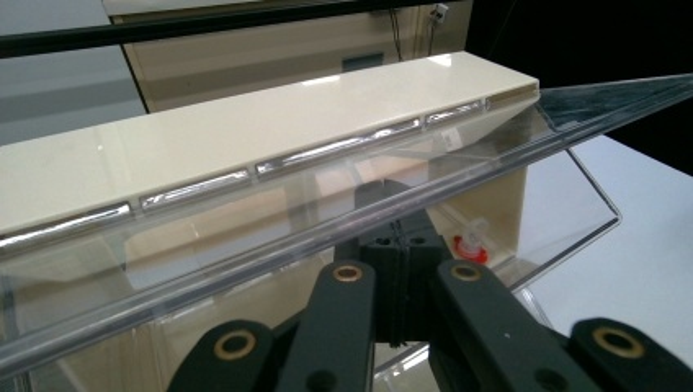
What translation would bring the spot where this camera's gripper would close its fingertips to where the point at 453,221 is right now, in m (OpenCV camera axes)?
(0.076, 0.013, 0.172)

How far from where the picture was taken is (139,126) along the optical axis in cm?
16.6

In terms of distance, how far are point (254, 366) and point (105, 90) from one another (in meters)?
1.406

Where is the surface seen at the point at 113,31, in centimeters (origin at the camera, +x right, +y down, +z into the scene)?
(-59.8, -42.2, 90.2)

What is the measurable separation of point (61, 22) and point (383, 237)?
1331 mm

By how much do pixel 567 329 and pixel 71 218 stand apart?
421 mm

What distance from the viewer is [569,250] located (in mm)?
175

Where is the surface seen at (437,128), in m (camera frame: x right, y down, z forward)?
(0.047, -0.036, 0.186)

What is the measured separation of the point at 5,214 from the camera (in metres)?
0.121

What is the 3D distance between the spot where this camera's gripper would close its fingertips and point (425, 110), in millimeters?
91

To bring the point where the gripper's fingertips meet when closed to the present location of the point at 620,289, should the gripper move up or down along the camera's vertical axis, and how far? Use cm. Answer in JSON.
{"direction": "down", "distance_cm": 9.8}

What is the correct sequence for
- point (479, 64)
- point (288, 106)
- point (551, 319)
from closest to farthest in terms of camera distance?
1. point (288, 106)
2. point (479, 64)
3. point (551, 319)

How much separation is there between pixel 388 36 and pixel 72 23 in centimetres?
111.1

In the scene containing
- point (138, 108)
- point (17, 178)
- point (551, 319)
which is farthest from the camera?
point (138, 108)

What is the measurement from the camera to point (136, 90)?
119.8 cm

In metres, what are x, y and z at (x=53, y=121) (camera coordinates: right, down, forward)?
(-0.957, -0.244, 1.146)

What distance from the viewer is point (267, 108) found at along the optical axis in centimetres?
18.1

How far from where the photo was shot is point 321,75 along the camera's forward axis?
150.3 cm

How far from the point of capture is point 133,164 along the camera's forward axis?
14.4cm

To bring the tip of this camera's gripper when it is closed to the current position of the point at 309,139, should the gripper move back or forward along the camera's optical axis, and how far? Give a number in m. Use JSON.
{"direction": "forward", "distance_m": 0.045}

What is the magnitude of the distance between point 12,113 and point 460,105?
143.4 centimetres

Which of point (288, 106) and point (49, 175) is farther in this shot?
point (288, 106)

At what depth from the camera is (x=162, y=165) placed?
142 millimetres

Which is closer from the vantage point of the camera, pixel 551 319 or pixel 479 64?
pixel 479 64

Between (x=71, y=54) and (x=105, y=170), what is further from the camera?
(x=71, y=54)

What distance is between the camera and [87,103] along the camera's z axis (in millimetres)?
1157

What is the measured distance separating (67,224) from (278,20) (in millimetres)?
1122
